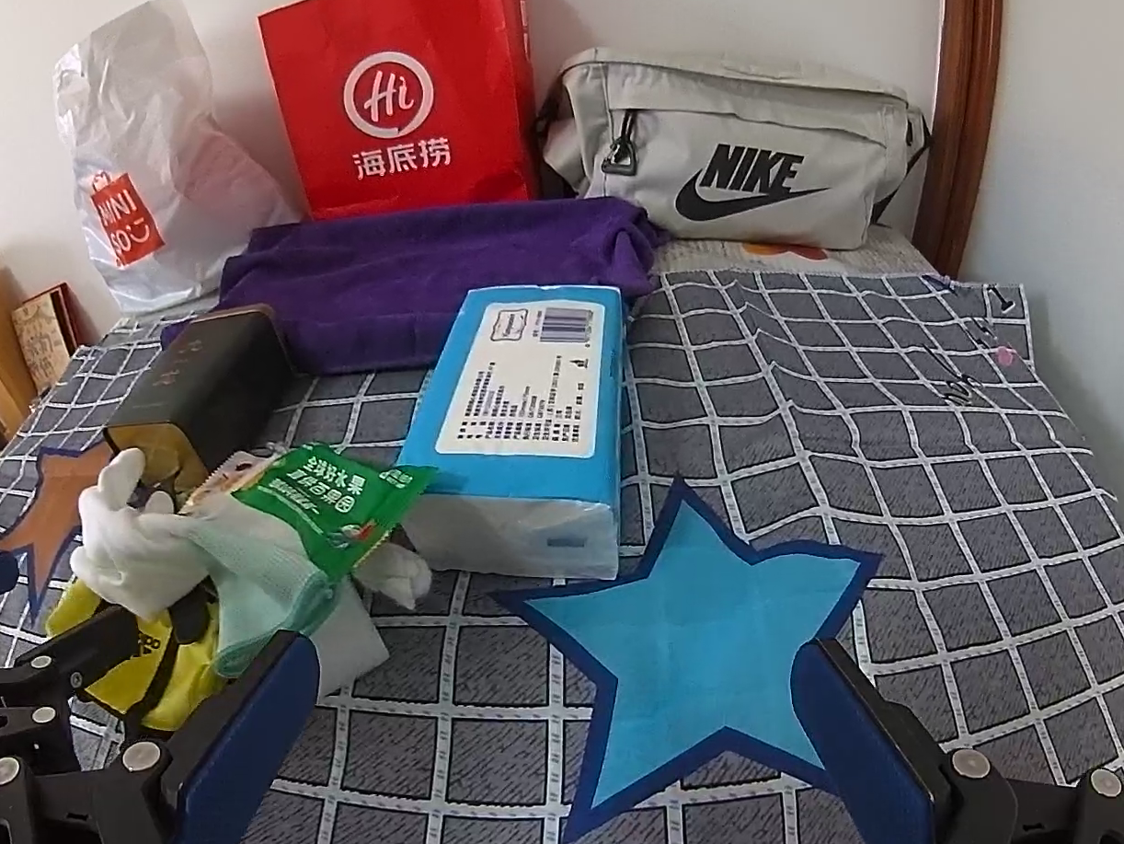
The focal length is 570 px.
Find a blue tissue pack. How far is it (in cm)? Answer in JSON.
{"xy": [520, 404], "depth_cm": 24.2}
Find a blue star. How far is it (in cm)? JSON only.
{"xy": [688, 645], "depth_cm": 21.6}
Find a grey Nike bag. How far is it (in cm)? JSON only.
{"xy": [724, 151], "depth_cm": 41.8}
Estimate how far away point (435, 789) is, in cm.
18.6
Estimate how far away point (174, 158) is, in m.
0.366
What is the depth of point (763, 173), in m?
0.425
